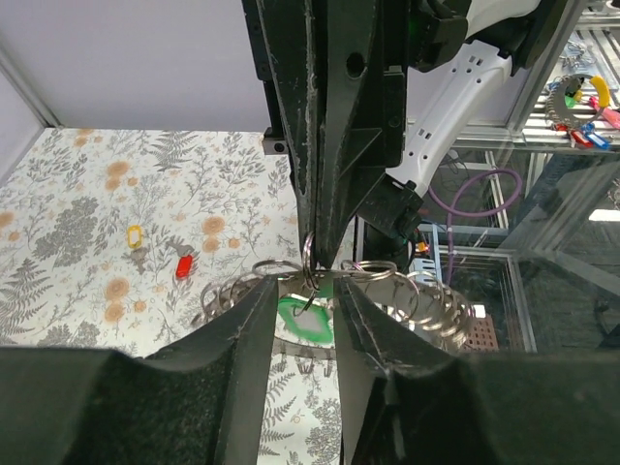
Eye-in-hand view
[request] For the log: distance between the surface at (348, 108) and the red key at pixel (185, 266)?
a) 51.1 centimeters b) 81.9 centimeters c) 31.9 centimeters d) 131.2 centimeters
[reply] a
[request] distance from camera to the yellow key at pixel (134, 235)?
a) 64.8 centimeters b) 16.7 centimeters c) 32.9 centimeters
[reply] a
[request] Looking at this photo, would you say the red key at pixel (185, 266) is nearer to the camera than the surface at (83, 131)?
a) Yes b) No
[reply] a
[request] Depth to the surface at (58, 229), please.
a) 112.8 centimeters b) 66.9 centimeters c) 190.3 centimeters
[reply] b
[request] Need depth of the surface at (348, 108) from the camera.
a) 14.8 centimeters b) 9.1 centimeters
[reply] a
